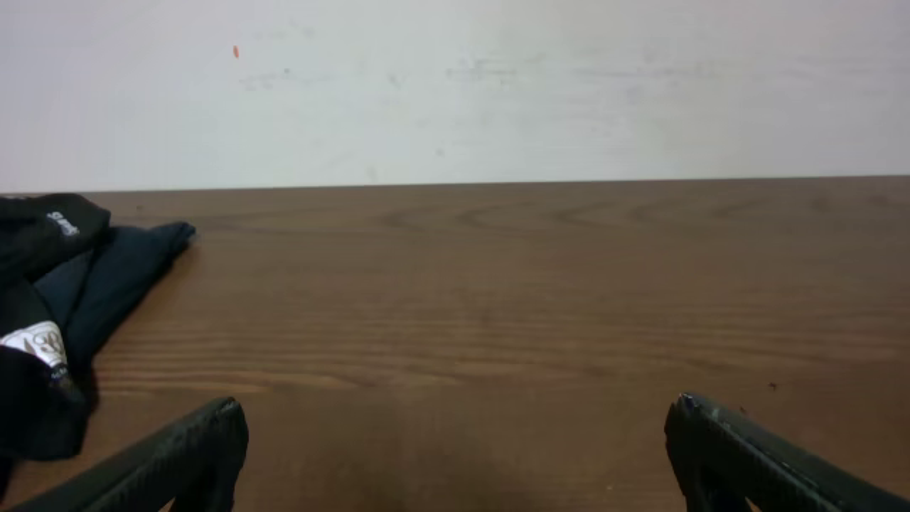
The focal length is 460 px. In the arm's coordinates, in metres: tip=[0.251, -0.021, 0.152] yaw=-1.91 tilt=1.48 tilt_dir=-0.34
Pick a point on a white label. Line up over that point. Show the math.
White label: at (36, 340)
Where the gripper would land: below the picture
Error right in the picture ~ -0.271 m
Error up in the picture ~ 0.162 m
Picture right, in the arm's axes = (cos(yaw), sin(yaw)) = (cos(-1.91), sin(-1.91)) = (-0.333, -0.943)
Picture up, in the arm's axes = (-sin(yaw), cos(yaw)) = (0.943, -0.333)
Move = error right * picture right + error up * picture up = -0.271 * (-0.333, -0.943) + 0.162 * (0.943, -0.333) = (0.243, 0.202) m
Goal = tip + move = (0.251, -0.021) + (0.243, 0.202) = (0.494, 0.181) m
Distance to move = sqrt(0.243**2 + 0.202**2) = 0.316 m
Lined up before the move (within 0.02 m)? 0.316 >= 0.02, so no
